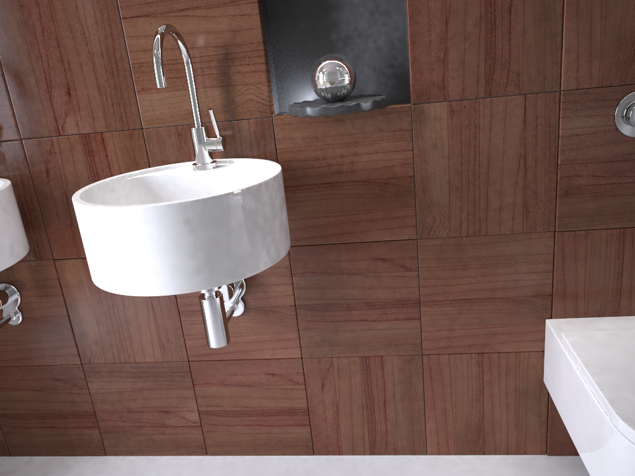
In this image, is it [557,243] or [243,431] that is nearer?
[557,243]

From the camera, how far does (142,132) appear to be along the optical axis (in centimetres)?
131

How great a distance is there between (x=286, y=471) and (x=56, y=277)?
2.68 feet

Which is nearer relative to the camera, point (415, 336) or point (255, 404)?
point (415, 336)

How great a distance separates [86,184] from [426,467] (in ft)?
3.79

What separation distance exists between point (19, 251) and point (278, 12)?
82cm

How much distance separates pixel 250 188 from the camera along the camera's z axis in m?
0.99

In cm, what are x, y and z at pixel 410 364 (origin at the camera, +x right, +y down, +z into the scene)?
(24, 33, 143)

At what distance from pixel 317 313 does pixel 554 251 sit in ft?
1.95

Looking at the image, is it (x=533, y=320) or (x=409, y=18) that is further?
(x=533, y=320)

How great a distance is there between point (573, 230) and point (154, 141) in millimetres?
1003

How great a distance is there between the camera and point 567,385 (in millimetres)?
1201

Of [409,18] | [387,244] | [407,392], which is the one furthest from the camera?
[407,392]

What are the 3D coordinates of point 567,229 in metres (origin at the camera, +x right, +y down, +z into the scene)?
(0.58, -0.02, 1.27)

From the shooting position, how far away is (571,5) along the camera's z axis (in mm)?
1118

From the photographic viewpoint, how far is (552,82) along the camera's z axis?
1.17 metres

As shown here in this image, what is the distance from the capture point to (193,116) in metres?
1.23

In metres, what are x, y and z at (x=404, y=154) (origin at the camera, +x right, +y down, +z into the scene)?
(0.20, -0.19, 1.26)

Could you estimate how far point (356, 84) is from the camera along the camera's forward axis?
133 centimetres

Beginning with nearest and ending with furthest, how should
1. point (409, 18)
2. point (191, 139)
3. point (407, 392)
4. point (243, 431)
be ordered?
point (409, 18) → point (191, 139) → point (407, 392) → point (243, 431)

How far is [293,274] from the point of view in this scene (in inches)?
54.7

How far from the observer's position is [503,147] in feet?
4.03

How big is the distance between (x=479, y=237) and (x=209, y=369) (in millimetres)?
799
